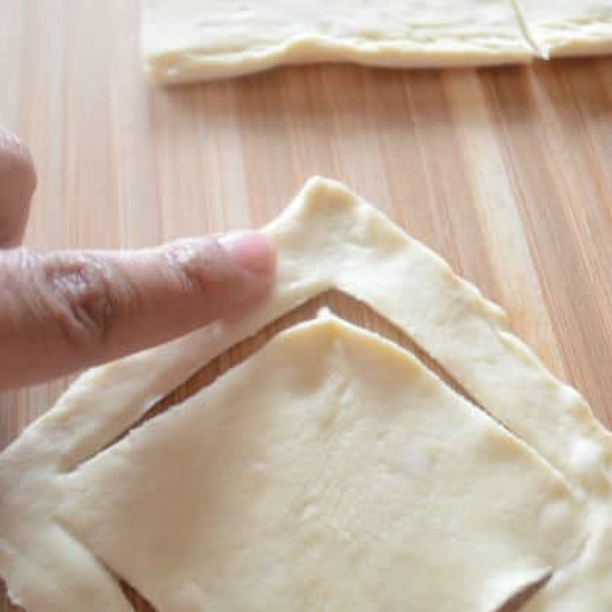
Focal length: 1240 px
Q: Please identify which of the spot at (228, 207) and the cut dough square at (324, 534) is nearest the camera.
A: cut dough square at (324, 534)
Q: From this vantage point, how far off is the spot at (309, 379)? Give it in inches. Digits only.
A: 7.7
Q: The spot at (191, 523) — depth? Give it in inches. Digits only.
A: 7.2
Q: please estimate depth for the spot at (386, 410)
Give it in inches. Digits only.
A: 7.6
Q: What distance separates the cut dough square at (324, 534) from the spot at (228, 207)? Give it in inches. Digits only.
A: 2.8
